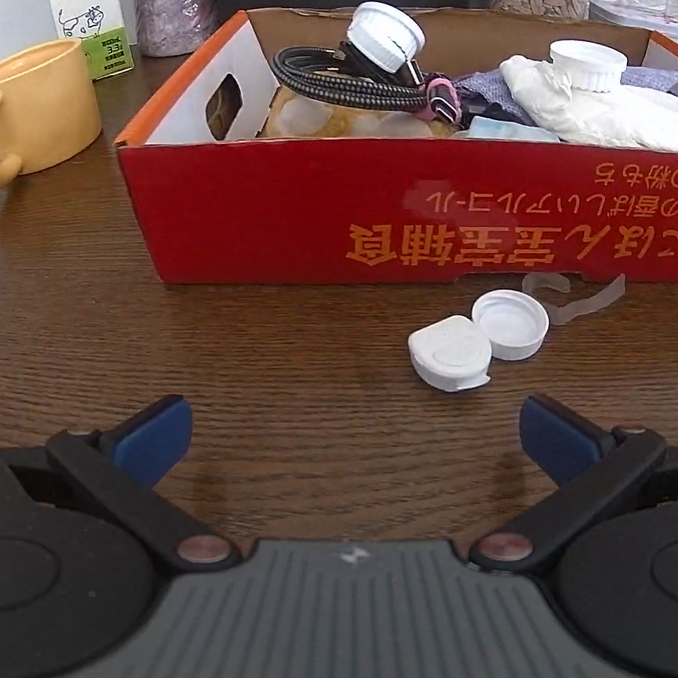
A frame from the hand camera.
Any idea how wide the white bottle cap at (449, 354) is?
2.9 cm

